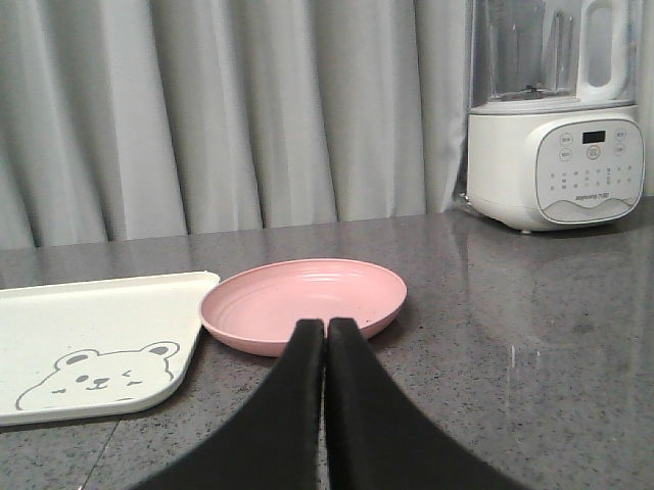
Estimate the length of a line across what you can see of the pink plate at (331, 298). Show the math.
Real size: about 19.1 cm
Endpoints: (203, 324), (403, 284)
Size in pixels = sqrt((403 - 203)^2 + (324 - 284)^2) = 204 px
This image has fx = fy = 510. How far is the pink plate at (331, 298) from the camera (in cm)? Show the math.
Depth = focal length * real size / size in pixels = 510 * 19.1 / 204 = 47.8 cm
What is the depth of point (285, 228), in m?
0.860
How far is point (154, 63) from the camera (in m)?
0.776
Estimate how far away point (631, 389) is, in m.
0.350
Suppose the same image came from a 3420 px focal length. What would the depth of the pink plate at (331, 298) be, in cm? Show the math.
Depth = focal length * real size / size in pixels = 3420 * 19.1 / 204 = 320.2 cm
